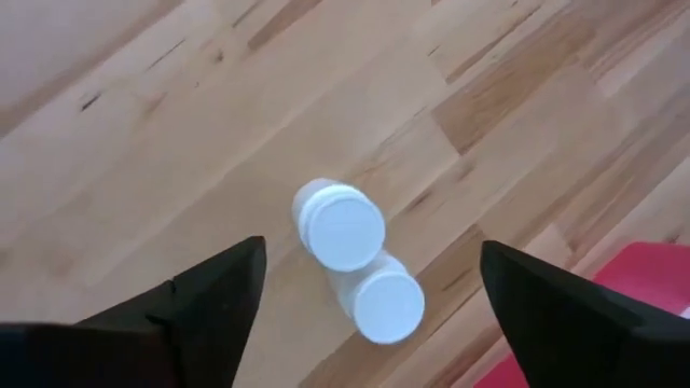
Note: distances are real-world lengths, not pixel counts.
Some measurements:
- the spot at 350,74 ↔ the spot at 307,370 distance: 20cm.
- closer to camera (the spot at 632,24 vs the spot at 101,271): The spot at 101,271.
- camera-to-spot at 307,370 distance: 23cm.
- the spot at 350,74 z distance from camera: 22cm.
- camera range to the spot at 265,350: 23cm.
